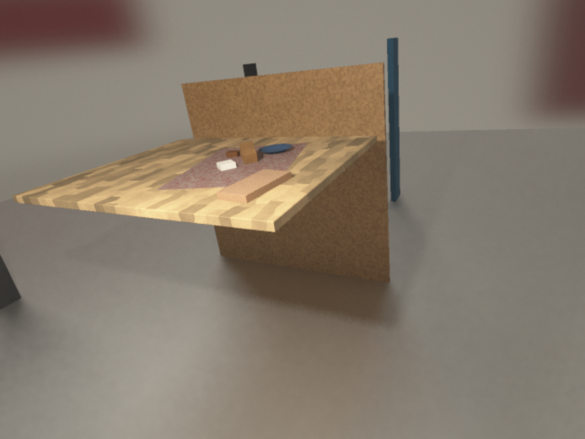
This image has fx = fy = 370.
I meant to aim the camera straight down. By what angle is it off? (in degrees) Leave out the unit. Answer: 66
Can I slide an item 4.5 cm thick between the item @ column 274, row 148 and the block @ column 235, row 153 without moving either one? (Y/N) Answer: Y
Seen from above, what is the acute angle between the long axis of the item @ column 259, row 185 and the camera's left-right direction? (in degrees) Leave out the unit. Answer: 56
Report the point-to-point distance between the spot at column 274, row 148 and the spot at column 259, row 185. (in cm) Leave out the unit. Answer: 56.2
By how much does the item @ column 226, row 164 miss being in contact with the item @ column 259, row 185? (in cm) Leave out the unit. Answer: 19.3
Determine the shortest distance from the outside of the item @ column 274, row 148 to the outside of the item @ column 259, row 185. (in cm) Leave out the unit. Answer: 27.1
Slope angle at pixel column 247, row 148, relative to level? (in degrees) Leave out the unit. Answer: 18
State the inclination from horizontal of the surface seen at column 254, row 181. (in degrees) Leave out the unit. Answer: 0
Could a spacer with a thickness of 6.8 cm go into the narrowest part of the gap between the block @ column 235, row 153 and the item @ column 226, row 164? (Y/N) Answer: Y
